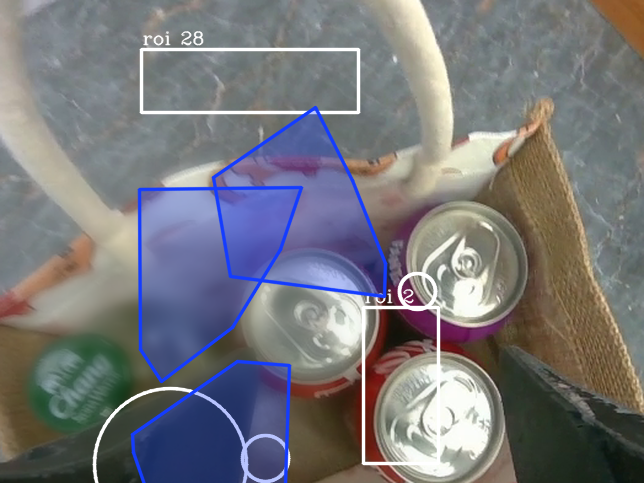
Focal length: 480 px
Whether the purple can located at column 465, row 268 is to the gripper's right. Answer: Yes
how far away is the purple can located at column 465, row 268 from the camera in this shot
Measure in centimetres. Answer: 20.3 centimetres
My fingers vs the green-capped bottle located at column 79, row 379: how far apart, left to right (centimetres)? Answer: Left: 7.7 centimetres
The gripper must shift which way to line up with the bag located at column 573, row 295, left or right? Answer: Right
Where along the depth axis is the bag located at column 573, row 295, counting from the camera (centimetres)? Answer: 18.7 centimetres
